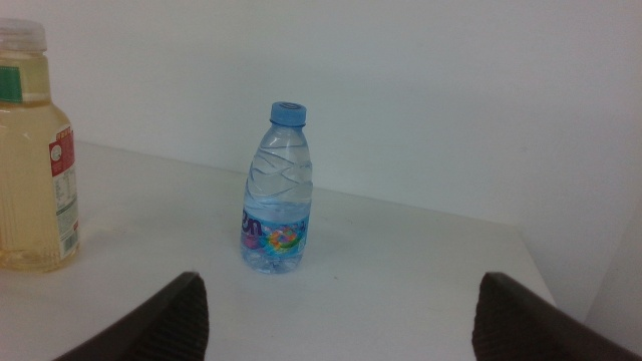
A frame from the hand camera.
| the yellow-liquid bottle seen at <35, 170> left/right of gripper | left |
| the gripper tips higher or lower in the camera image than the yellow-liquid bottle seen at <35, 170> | lower |
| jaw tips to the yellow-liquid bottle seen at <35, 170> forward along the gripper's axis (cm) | 24 |
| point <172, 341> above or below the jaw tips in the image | below |
